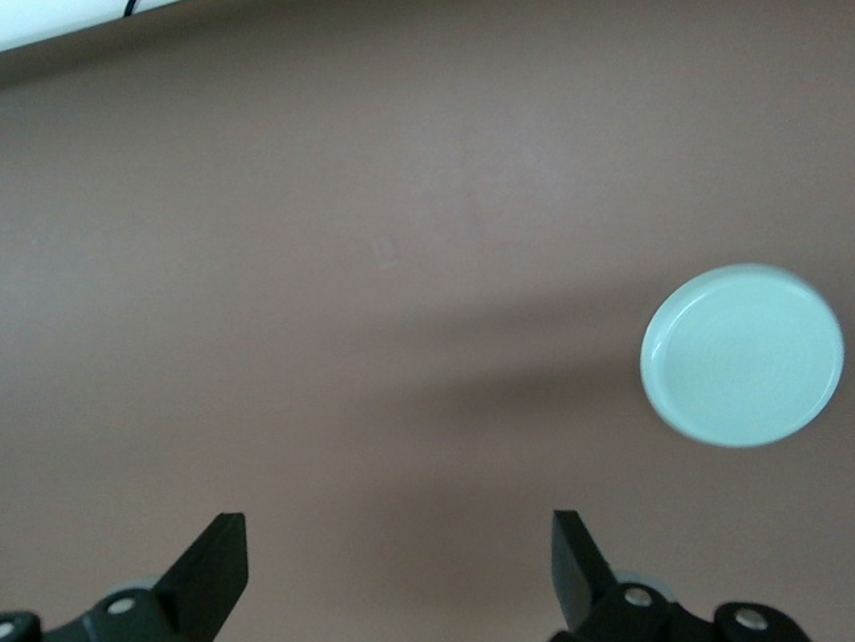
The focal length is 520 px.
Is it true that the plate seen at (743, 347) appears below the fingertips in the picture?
No.
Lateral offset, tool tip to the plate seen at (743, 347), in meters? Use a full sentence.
The horizontal offset in the image from the tool tip to the plate seen at (743, 347) is 0.303 m to the right.
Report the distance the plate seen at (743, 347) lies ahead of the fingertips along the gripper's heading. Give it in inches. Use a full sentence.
Only counting the approach direction, the plate seen at (743, 347) is forward of the fingertip plane by 12.7 in.
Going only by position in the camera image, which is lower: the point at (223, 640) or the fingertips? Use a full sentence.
In the camera image, the point at (223, 640) appears lower than the fingertips.
